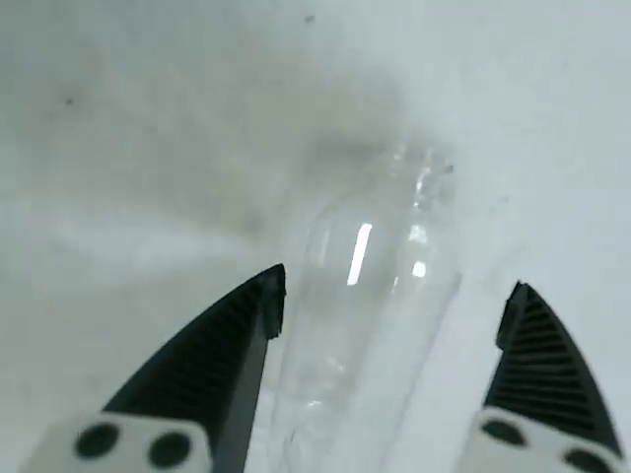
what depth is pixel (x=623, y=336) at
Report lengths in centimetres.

Roughly 16.6 cm.

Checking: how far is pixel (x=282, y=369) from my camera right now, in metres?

Roughly 0.151 m.

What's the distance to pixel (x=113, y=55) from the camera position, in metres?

Roughly 0.107 m.

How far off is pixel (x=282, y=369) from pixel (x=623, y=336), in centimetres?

Roughly 12.7 cm.

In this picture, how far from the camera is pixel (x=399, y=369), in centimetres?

Roughly 15.6 cm.

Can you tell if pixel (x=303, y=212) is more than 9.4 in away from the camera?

No.

